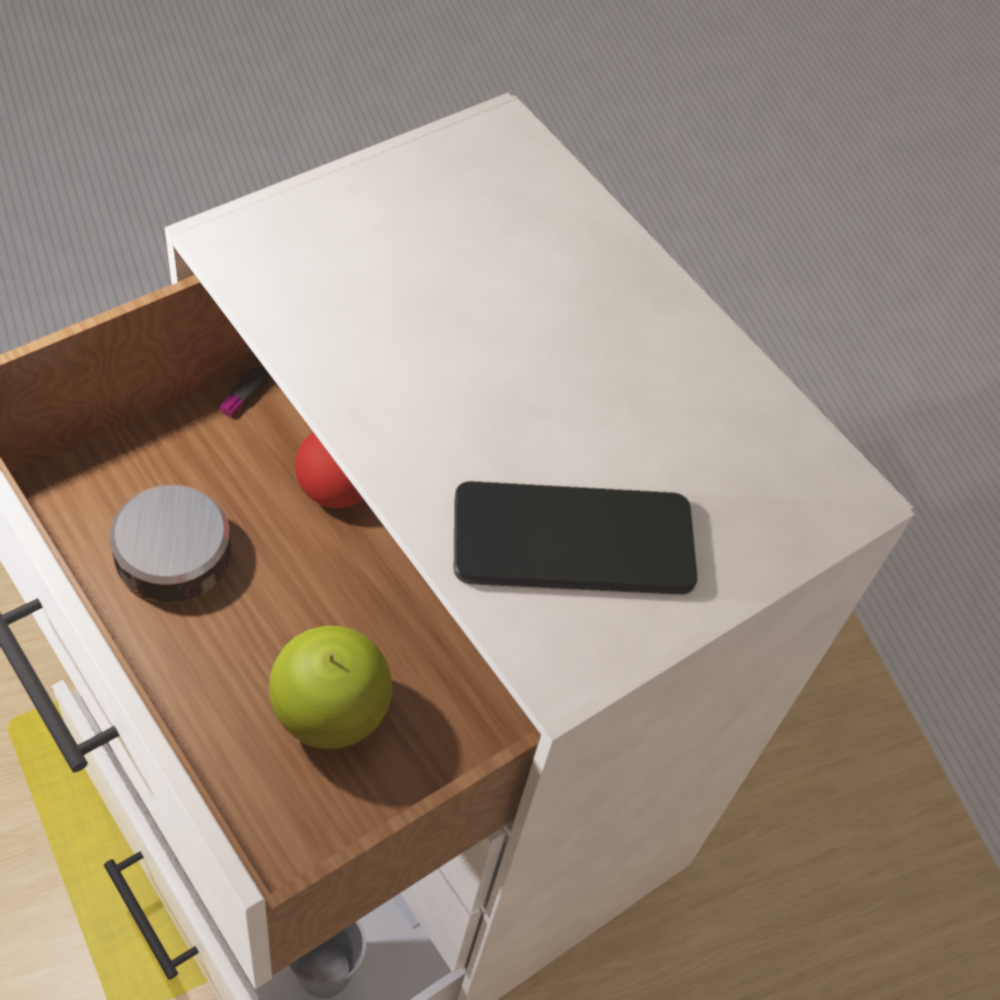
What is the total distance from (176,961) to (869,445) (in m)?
1.768

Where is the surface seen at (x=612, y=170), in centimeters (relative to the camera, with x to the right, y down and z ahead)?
(23.9, -69.9, 301.1)

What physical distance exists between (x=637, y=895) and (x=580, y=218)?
73.3cm

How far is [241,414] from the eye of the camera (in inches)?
44.65

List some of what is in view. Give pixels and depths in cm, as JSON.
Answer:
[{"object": "plug", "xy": [245, 391], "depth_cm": 113.2}, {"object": "can", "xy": [170, 543], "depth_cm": 102.1}]

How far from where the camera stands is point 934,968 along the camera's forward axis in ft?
4.845

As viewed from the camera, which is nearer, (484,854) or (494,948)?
(484,854)

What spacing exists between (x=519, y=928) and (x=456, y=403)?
0.494m

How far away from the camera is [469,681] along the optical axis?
1025mm

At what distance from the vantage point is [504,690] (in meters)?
1.024

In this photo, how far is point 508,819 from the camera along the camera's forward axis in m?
0.964

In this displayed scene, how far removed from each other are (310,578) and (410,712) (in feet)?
0.430

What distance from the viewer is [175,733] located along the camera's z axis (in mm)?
979

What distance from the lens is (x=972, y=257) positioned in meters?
2.983

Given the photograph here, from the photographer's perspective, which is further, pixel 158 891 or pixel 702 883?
pixel 702 883

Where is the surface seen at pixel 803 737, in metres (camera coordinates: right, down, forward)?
(0.344, 0.269, 1.609)

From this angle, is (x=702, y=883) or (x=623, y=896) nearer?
(x=623, y=896)

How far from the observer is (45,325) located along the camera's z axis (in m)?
2.619
